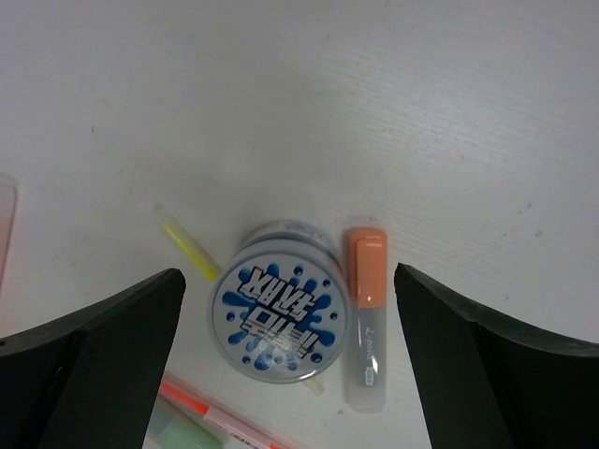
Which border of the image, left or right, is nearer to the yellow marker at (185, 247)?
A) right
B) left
B)

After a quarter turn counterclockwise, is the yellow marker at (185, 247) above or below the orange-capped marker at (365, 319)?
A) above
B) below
B)

